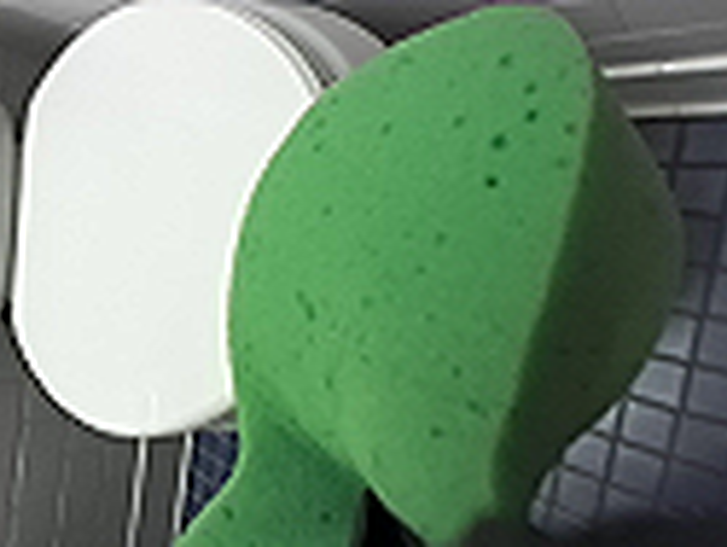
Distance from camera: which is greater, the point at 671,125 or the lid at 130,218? point at 671,125
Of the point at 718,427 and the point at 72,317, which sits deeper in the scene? point at 718,427
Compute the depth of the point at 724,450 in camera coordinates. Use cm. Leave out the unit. 50.4
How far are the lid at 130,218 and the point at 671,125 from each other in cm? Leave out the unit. 53.5
